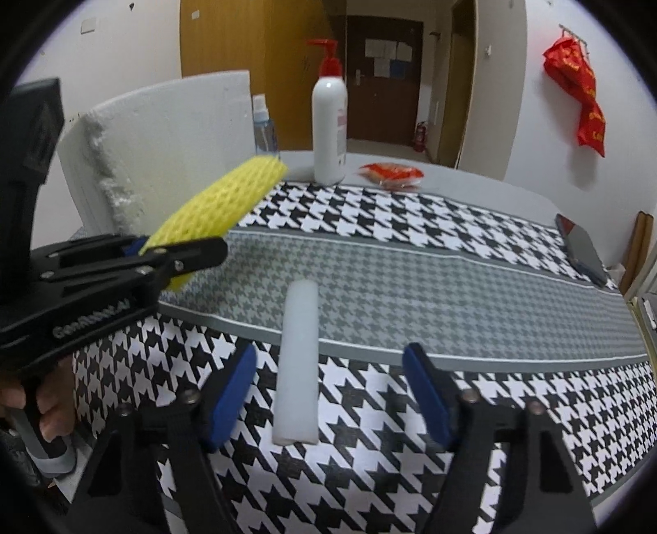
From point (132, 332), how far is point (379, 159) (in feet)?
1.440

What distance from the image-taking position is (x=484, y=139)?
1.167m

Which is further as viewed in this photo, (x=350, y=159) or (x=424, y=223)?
(x=350, y=159)

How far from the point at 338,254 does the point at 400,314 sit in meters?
0.077

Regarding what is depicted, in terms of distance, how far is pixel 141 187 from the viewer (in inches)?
5.34

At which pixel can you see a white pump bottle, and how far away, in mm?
[329, 123], 259 mm

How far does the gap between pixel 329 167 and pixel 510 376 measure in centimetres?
29.6

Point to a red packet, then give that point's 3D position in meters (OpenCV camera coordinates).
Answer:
[390, 173], at (0.082, -0.141, 0.305)

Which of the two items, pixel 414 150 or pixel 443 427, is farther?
pixel 414 150

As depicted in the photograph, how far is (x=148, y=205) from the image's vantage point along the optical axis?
0.147 meters

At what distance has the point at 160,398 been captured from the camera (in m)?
0.119

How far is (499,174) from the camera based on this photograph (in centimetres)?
101.4

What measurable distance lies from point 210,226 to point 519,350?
227 millimetres

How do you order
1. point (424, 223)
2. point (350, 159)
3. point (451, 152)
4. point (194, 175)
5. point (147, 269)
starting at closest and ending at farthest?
1. point (147, 269)
2. point (194, 175)
3. point (424, 223)
4. point (350, 159)
5. point (451, 152)

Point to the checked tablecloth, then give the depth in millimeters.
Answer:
[411, 230], 245 millimeters

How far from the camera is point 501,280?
192mm

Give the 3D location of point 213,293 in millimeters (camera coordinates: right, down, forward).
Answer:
(-90, 11, 183)

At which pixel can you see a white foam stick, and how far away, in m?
(299, 362), 0.133 m

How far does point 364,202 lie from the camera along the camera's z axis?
28.6cm

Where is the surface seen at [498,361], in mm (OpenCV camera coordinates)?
(116, 55, 137)

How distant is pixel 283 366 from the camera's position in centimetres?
13.3
